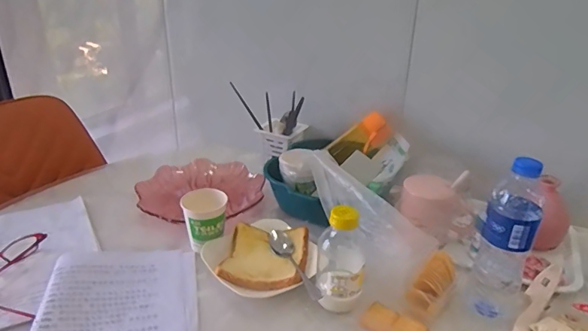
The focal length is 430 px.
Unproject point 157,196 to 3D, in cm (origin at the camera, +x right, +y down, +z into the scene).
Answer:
(-26.1, 6.0, 81.5)

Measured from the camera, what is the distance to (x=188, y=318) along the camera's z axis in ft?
1.854

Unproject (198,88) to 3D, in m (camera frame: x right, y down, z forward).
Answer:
(-0.257, -0.209, 1.153)

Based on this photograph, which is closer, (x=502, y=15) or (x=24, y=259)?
(x=24, y=259)

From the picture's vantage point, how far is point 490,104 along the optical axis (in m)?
0.785

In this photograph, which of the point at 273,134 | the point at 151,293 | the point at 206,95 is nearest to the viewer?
the point at 151,293

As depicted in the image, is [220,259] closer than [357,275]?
No

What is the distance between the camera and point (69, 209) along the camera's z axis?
76.9 centimetres

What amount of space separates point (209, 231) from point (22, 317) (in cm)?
26.3

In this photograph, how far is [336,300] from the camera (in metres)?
0.561

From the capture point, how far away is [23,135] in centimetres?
89.1

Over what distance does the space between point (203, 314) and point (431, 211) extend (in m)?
0.381

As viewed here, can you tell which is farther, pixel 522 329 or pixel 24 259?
pixel 24 259

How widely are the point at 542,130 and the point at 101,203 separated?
0.834 m

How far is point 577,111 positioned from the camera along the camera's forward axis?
0.722 m

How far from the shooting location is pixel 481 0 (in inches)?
28.69

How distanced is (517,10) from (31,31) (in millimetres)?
1428

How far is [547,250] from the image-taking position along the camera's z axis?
692 mm

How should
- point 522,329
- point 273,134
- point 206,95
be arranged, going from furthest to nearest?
point 206,95 > point 273,134 > point 522,329

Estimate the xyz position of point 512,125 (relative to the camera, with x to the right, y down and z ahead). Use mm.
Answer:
(398, -73, 777)

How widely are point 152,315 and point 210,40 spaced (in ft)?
2.500

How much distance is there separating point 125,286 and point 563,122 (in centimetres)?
75.9

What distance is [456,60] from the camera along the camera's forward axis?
782 millimetres
